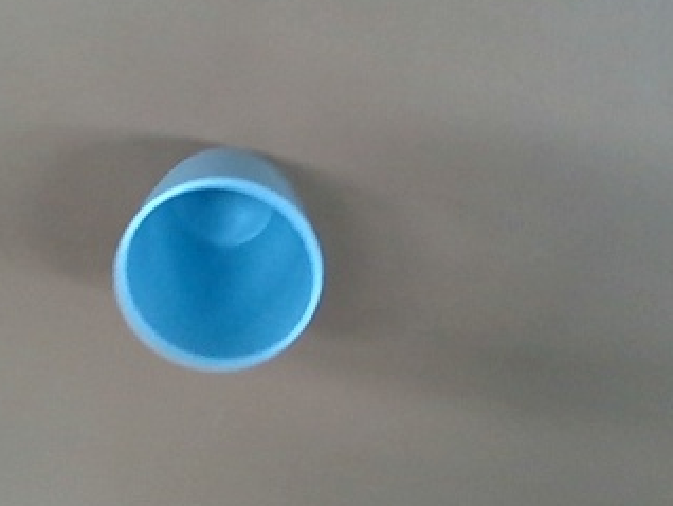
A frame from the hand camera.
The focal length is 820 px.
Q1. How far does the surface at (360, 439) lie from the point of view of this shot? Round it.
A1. Roughly 46 cm

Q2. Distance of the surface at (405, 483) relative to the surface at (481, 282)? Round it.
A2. Roughly 13 cm

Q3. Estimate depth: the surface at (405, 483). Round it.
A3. Roughly 47 cm

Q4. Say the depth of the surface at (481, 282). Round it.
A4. Roughly 43 cm

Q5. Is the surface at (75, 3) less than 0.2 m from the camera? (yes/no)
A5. No

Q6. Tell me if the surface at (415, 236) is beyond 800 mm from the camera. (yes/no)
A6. No

